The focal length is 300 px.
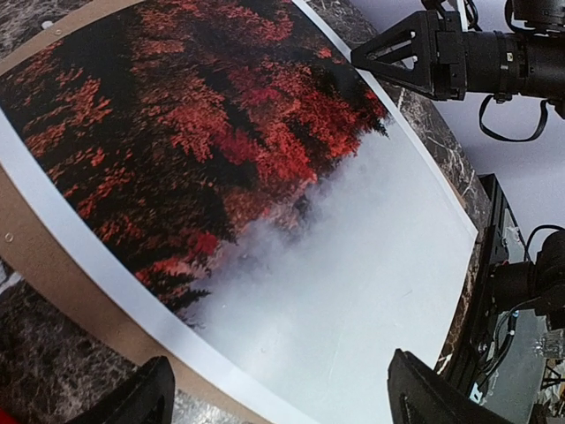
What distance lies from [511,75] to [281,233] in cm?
22.4

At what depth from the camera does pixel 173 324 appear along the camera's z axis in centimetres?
14.2

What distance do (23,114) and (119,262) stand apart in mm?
101

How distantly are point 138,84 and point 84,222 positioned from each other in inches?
3.49

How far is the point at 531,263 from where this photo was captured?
0.278 meters

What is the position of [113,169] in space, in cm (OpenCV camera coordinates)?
(-8.6, -2.3, 14.4)

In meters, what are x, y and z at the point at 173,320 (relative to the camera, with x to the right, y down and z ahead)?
(-0.052, 0.055, 0.143)

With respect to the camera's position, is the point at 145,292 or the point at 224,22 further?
the point at 224,22

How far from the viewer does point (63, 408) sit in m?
0.105

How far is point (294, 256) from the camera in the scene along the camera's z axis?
0.189 meters

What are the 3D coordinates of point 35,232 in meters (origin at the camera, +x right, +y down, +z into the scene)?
(-0.117, 0.010, 0.116)

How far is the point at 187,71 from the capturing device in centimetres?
17.9

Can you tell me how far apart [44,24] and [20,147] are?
0.097 metres

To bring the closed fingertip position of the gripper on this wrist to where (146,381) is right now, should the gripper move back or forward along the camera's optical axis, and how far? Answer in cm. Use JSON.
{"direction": "back", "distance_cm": 1.9}

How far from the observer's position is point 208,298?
0.155 meters

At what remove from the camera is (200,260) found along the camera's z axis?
15.9 centimetres

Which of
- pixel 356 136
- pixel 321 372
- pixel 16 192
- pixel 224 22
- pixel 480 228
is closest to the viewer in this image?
pixel 16 192

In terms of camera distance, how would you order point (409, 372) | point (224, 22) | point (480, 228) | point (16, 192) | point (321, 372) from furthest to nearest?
point (480, 228), point (224, 22), point (321, 372), point (16, 192), point (409, 372)

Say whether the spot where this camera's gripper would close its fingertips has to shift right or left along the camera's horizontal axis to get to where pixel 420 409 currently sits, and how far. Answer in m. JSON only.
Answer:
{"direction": "right", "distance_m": 0.039}

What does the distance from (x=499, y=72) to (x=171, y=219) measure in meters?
0.264

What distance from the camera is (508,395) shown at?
0.336 m

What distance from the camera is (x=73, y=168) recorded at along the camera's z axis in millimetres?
132

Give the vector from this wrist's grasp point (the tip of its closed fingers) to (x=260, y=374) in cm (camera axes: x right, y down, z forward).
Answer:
(-1.1, 3.9, 6.6)

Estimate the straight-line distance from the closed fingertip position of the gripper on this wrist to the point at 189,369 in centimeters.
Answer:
7.2

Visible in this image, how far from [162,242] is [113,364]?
7.0 centimetres

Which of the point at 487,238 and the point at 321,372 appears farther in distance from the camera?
the point at 487,238

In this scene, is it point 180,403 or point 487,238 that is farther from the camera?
point 487,238
